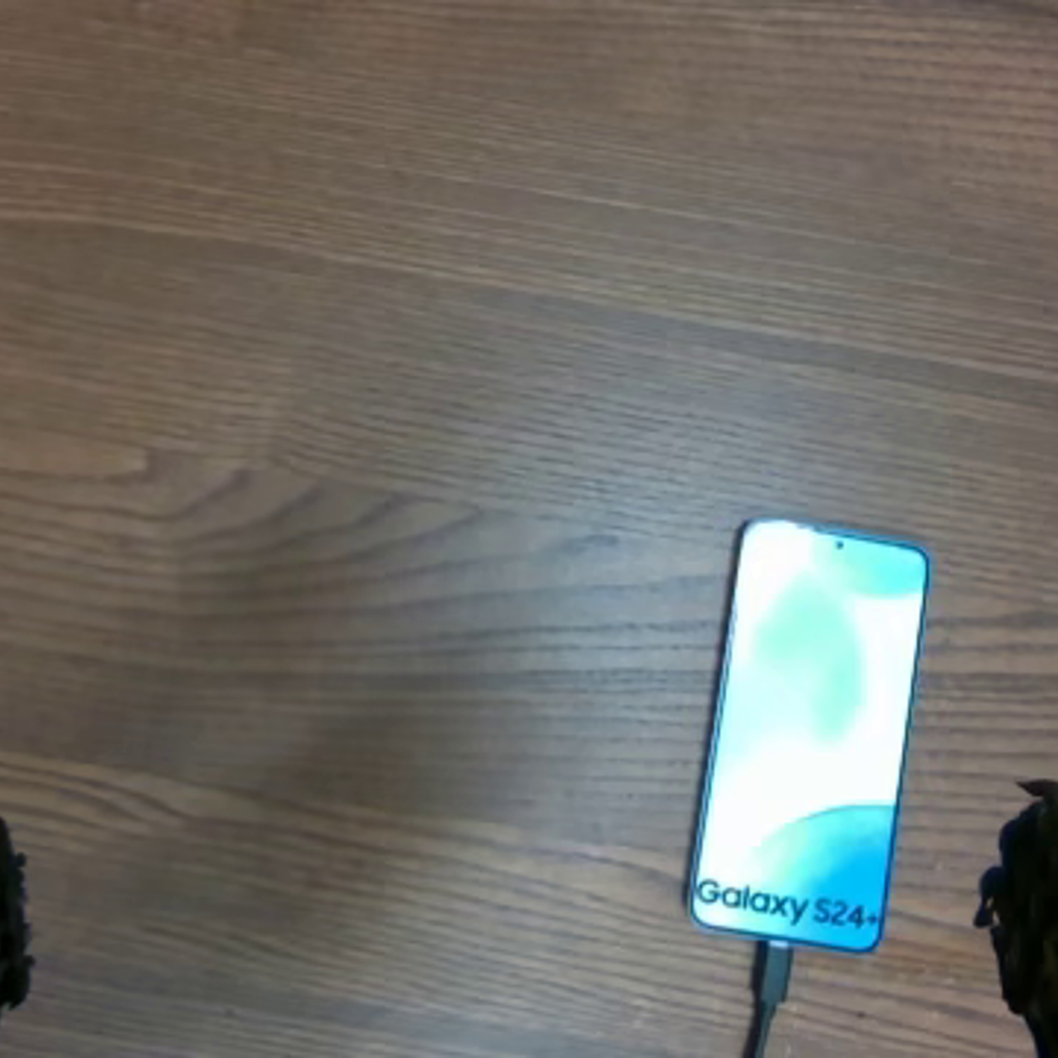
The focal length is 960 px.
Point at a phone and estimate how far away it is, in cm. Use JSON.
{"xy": [794, 839], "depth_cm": 36.3}
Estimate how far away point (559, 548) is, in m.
0.377
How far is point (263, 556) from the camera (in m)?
0.372
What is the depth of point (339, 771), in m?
0.366
